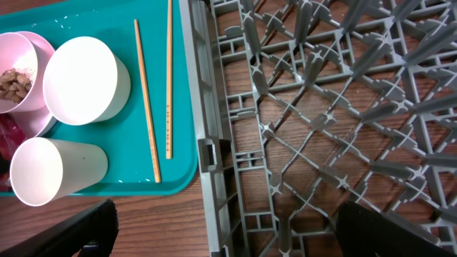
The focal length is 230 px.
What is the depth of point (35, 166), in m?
0.274
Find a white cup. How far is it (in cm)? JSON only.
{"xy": [58, 166], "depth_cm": 25.7}
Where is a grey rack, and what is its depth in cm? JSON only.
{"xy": [388, 21], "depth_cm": 25.2}
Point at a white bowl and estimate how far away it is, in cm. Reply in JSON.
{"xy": [86, 81], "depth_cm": 34.3}
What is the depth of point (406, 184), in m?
0.236
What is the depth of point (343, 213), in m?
0.092
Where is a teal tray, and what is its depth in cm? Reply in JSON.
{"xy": [98, 18], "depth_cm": 36.6}
